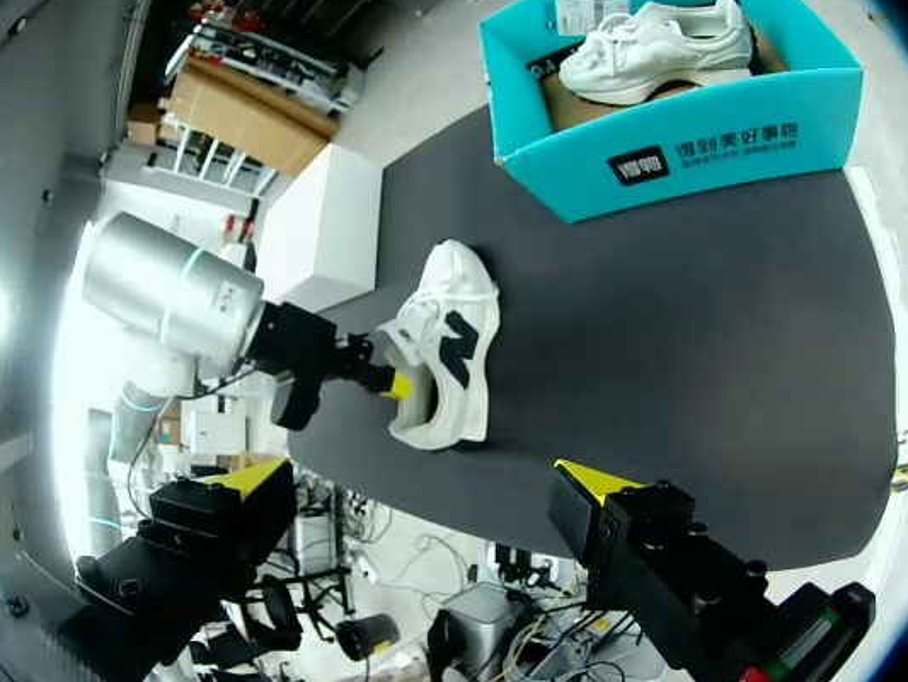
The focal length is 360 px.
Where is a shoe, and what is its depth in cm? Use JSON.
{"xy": [605, 72], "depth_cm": 31.6}
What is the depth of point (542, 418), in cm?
41.2
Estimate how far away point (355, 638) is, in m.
1.32
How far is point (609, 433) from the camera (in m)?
0.35
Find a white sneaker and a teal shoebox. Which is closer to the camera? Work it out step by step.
White sneaker: at (443, 329), depth: about 44.5 cm
Teal shoebox: at (689, 125), depth: about 20.4 cm
Depths: 20.4 < 44.5
Answer: teal shoebox
